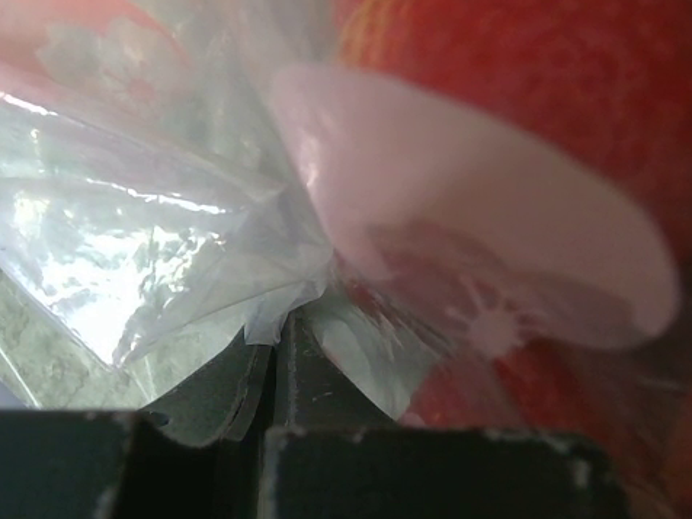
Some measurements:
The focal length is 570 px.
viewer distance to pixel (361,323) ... 13.2 cm
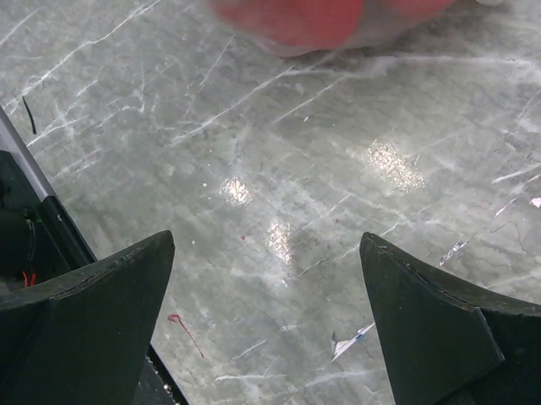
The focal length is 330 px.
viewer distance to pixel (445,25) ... 20.4 cm
